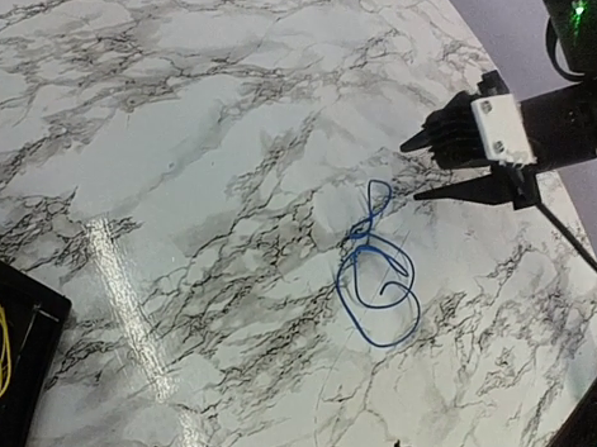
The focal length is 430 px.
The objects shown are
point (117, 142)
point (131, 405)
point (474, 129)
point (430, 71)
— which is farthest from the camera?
point (430, 71)

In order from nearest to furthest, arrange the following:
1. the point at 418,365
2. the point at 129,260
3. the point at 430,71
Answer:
the point at 129,260 → the point at 418,365 → the point at 430,71

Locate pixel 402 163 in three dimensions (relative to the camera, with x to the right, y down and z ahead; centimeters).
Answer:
(10.4, -6.0, 42.0)

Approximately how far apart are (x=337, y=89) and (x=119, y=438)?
1.208ft

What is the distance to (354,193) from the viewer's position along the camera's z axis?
38.4 centimetres

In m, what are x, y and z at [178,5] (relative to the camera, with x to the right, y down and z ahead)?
(-0.118, -0.222, 0.384)

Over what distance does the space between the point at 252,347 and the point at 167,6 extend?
1.091ft

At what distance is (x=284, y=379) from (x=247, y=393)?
1.19 inches

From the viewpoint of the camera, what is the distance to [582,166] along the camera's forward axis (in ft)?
1.839

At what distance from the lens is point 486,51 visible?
0.580 meters

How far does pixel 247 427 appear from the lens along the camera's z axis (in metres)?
0.280

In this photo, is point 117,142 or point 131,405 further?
point 117,142

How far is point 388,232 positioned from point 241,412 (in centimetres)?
20.3

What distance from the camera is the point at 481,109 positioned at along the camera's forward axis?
0.230 m

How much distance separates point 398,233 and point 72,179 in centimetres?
28.3

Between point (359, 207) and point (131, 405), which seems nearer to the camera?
point (131, 405)

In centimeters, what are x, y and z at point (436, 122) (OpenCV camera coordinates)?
(8.0, -5.9, 23.5)

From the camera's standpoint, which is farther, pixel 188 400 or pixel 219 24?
pixel 219 24

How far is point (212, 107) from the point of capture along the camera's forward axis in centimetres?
35.8

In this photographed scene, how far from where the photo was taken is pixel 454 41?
1.809ft

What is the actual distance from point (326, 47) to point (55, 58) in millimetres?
275

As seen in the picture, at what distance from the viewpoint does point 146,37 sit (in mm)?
357

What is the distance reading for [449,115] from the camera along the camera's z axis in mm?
232
